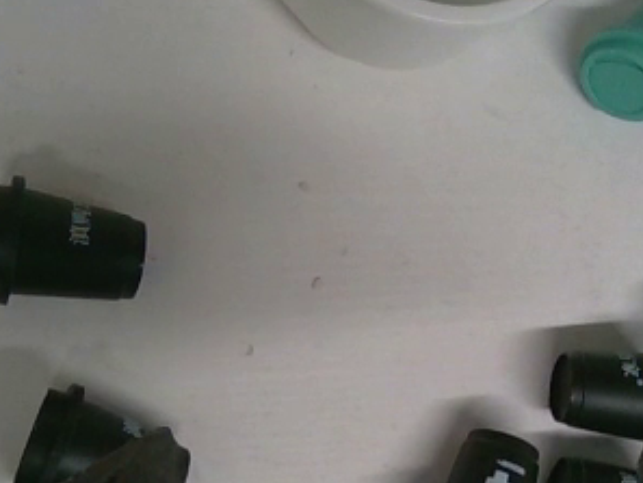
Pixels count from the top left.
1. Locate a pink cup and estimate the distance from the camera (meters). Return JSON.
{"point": null, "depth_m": null}
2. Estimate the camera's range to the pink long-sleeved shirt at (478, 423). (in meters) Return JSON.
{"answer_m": null}
3. Taking depth into account, what's the distance between the spot at (358, 176) and the spot at (40, 152)? (in meters) Return JSON.
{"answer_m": 0.102}
4. Say the depth of the desk at (308, 124). (in meters) Return JSON.
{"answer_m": 0.290}
